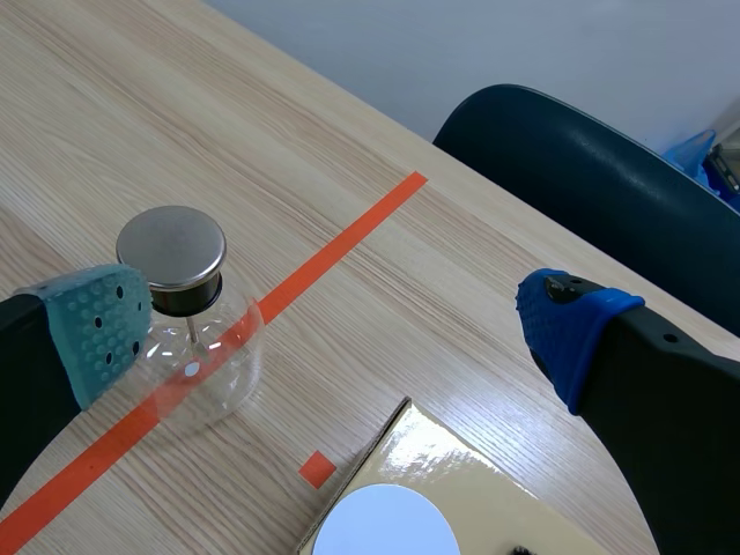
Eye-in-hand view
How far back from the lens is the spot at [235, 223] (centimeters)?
Approximately 43.2 centimeters.
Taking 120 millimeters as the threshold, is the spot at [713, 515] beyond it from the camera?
No.
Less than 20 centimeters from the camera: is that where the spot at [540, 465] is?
No.
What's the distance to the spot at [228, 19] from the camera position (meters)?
Approximately 0.659 meters.
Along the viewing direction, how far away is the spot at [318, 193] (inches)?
Approximately 18.9 inches.
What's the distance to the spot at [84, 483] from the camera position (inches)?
Approximately 11.2 inches.
